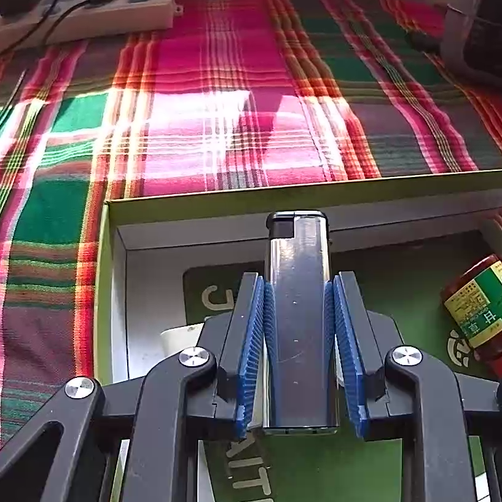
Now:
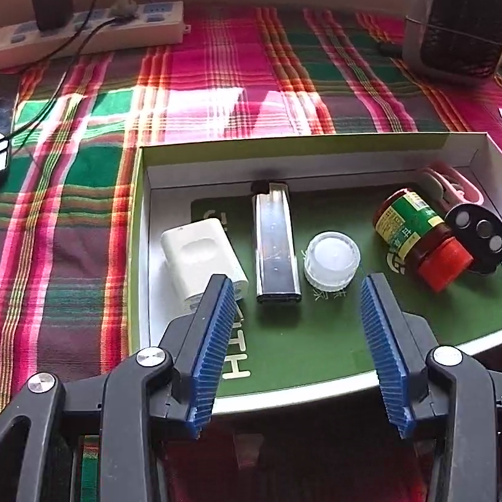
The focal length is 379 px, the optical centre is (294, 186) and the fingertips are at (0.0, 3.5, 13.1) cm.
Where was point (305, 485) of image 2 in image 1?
out of view
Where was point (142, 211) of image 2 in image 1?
[112, 287]
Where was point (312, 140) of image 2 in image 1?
[349, 186]
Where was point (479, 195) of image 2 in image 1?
out of view
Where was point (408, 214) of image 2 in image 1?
[495, 293]
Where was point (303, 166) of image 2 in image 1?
[339, 218]
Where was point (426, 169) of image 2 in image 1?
[491, 215]
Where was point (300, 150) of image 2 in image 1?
[337, 199]
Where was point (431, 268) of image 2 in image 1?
out of view
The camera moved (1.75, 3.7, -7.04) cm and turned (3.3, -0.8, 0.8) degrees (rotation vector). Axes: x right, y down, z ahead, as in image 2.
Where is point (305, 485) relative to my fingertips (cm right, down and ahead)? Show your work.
Match in image 1: out of view, so can't triangulate
Estimated depth ≈ 12.5 cm
Right of the camera ≈ 0.5 cm
Down from the camera ≈ 12.8 cm
Offset = (right, down, depth) - fingertips = (0.5, 12.8, 12.5) - (0.0, 3.5, 13.1) = (0.5, 9.3, -0.6) cm
Between the fingers? no
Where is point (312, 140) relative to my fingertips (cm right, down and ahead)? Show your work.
Match in image 1: (349, 186)
Lens distortion: small
Corrected for the turn = (349, 186) rotated by (-3.3, 0.8, -0.8) degrees = (355, 207)
Parallax in y = 207 - 140 = 67 px
Pixels from centre = 207 - 186 = 21 px
Depth = (focal length · move down - pixels from centre · move ahead) / parallax = (379 · 3.7 - 21 · (-7.04)) / 67 = (1402.3 - (-147.84)) / 67 = 1550.14 / 67 = 23.1 cm
Right of the camera = (x - centre x) · depth / focal length = (312 - 294) · 23.1 / 379 = 1.1 cm
Down from the camera = (y - centre y) · depth / focal length = (140 - 186) · 23.1 / 379 = -2.8 cm
Offset = (right, down, depth) - fingertips = (1.1, -2.8, 23.1) - (0.0, 3.5, 13.1) = (1.1, -6.3, 10.0) cm
Between the fingers? no
